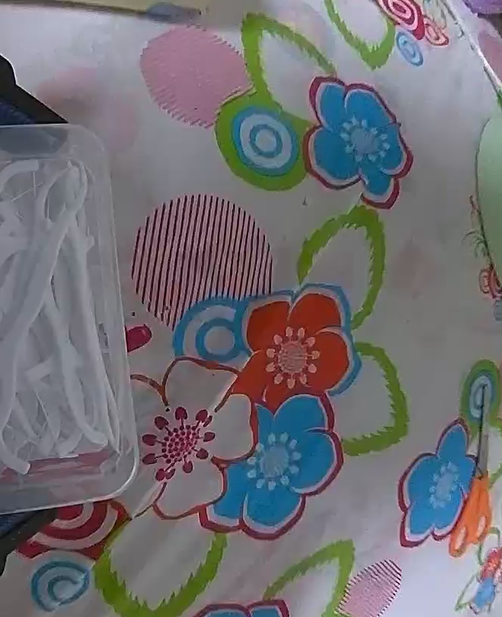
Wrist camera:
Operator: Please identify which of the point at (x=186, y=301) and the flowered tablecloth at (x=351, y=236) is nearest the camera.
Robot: The point at (x=186, y=301).
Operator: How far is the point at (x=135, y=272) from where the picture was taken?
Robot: Around 0.180 m.
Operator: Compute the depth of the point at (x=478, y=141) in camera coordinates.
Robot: Around 0.312 m.
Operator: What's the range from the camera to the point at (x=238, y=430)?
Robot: Around 0.202 m.
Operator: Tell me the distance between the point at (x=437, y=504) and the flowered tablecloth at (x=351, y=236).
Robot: Around 0.187 m.
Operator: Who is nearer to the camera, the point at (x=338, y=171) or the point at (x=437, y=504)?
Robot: The point at (x=338, y=171).
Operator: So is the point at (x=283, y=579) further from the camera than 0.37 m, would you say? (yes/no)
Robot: No.
